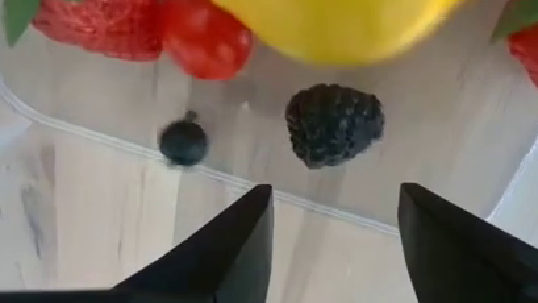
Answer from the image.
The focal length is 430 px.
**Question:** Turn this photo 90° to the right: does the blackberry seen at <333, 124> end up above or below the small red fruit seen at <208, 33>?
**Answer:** Below

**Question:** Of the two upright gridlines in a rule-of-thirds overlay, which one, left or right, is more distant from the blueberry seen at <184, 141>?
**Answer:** Right

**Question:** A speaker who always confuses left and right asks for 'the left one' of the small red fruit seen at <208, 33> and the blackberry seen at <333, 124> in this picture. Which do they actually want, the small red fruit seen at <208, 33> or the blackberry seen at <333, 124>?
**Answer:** The blackberry

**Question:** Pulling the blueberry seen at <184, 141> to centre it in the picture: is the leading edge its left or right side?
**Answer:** Right

